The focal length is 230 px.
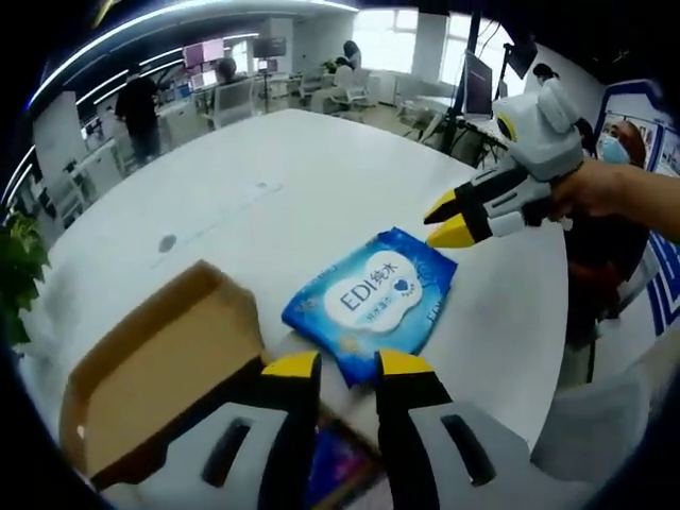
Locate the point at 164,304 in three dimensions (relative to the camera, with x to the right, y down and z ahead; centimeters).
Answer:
(-21.1, 5.9, 18.8)

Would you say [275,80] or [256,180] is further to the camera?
[275,80]

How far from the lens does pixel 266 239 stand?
1.013 feet

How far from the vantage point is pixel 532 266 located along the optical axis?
0.30 meters

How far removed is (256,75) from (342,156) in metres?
3.38

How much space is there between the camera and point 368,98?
11.829ft

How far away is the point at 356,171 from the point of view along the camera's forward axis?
45.4 cm

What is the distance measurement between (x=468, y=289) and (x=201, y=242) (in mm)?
398

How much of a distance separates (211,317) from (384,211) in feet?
0.97

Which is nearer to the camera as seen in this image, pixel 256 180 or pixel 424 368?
pixel 424 368

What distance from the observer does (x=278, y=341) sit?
214 mm

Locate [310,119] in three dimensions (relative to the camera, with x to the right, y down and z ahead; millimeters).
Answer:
(-142, -504, 732)

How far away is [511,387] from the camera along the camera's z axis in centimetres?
17.6

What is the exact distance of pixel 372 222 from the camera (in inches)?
13.61

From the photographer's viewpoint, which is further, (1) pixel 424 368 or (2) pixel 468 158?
(2) pixel 468 158

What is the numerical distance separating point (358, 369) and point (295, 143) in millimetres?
575

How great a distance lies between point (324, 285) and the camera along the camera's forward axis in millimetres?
221
